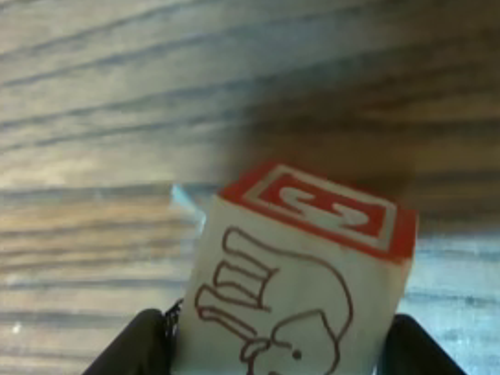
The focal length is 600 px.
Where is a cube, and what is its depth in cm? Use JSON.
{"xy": [307, 241], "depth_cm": 8.2}
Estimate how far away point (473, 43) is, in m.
0.100
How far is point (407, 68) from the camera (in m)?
0.104
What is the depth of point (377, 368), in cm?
9.1
